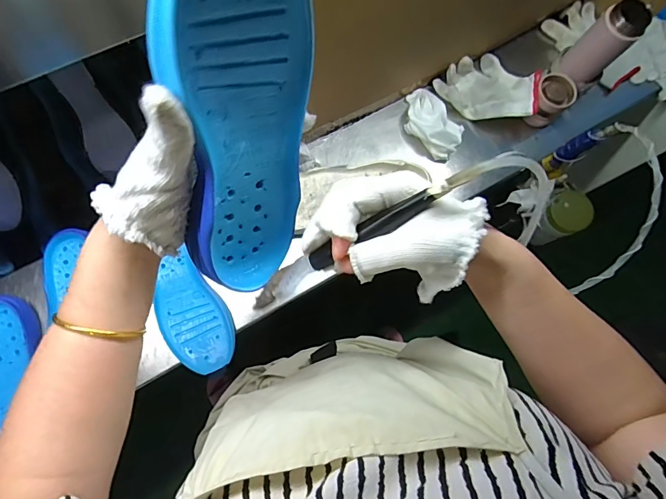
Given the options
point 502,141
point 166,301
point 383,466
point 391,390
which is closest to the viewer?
point 383,466

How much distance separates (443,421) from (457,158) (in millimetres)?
586

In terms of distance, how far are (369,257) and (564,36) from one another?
80.3 cm

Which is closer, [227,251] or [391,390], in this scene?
[391,390]

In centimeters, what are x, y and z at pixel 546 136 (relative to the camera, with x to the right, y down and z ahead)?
(38.7, -20.5, 78.3)

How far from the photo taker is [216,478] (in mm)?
240

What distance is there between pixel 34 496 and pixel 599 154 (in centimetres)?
122.3

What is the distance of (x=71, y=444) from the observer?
27.1 cm

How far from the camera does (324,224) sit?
292 mm

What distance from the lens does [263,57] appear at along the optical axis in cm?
26.2

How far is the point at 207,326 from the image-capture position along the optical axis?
0.62m

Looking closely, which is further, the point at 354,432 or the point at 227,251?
the point at 227,251

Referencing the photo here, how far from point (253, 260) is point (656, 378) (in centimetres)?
32.5

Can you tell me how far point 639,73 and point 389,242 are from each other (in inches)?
33.89

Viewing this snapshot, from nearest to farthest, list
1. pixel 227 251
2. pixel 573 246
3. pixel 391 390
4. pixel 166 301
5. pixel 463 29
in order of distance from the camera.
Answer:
pixel 391 390
pixel 227 251
pixel 166 301
pixel 463 29
pixel 573 246

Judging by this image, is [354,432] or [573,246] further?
[573,246]

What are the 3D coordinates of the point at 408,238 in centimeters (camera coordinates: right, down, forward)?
(5.0, -0.7, 28.4)

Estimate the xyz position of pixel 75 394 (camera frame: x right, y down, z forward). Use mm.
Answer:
(-167, 94, 276)

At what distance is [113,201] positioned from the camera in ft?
0.90

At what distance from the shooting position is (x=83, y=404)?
0.28 m

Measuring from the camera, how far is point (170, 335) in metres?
0.61

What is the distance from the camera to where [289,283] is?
0.32 metres

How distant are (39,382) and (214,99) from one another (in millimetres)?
210
